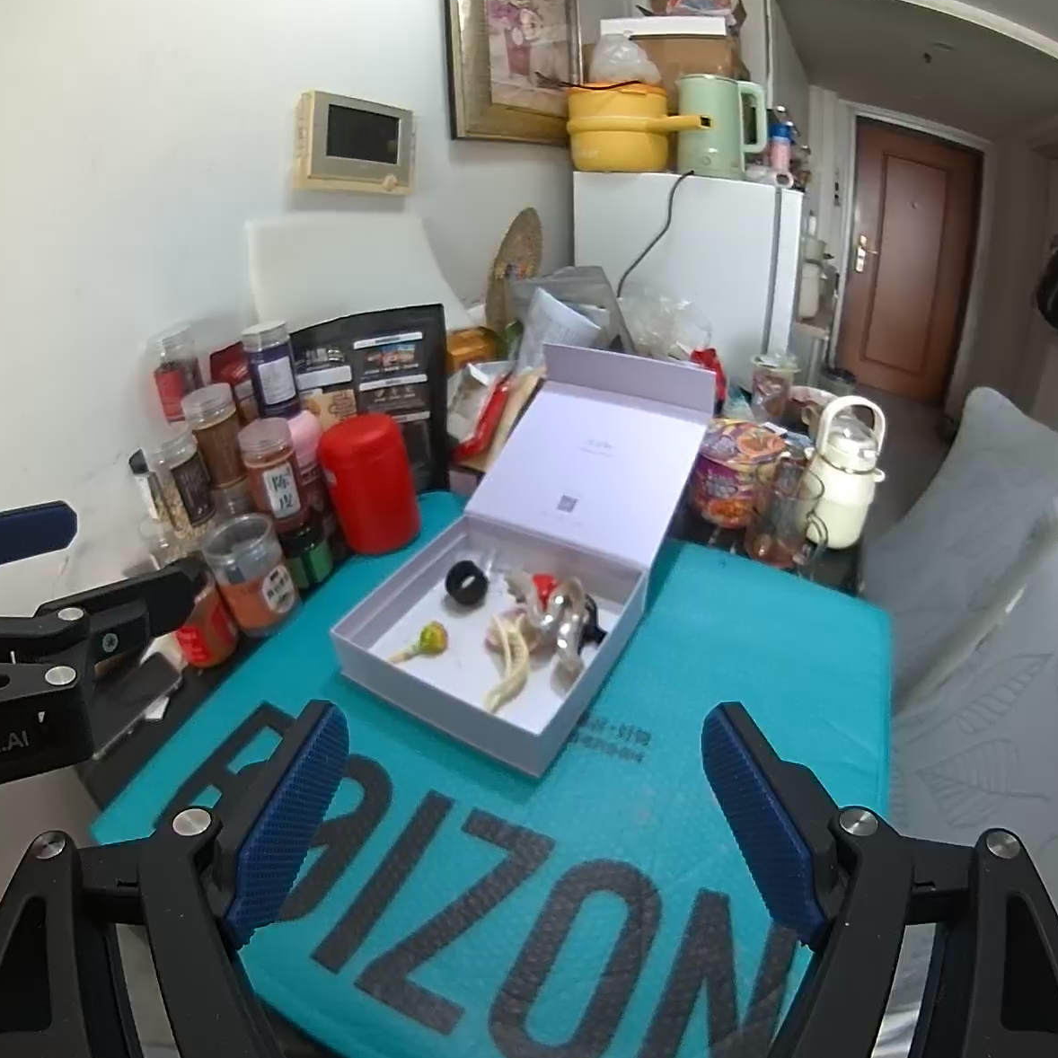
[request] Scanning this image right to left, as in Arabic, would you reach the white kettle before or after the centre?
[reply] Before
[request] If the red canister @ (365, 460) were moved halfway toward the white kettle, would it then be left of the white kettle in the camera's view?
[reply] Yes
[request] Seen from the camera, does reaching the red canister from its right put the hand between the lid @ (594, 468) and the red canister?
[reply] Yes
